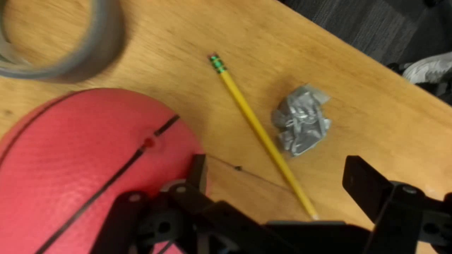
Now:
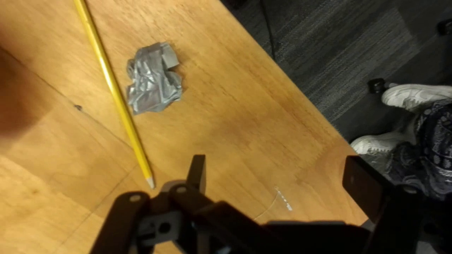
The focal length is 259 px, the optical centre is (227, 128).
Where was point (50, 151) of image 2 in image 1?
hidden
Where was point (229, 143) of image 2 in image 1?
[373, 157]
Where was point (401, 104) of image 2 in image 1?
[424, 81]
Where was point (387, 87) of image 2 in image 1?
[403, 70]
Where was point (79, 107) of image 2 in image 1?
[239, 167]
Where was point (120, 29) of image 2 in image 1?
[259, 87]
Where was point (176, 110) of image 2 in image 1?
[320, 142]
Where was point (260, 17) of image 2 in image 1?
hidden
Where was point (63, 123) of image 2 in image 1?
[228, 187]
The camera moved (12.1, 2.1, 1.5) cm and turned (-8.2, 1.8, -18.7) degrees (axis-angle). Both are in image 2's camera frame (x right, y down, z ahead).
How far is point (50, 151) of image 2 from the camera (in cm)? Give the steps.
Match in image 1: hidden, so can't triangulate
Depth by eye ≈ 22.5 cm
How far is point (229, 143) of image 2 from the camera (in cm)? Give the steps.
Match in image 1: (373, 157)
Lens distortion: small
Corrected for the turn = (373, 157) rotated by (8.2, -1.8, 18.7) degrees = (350, 163)
Parallax in x = 350 - 229 = 121 px
Pixels from centre = 350 - 227 = 123 px
Depth = (focal length · move right - pixels from centre · move ahead) / parallax = (259 · 12.1 - 123 · 1.5) / 121 = (3133.9 - 184.5) / 121 = 2949.4 / 121 = 24.4 cm
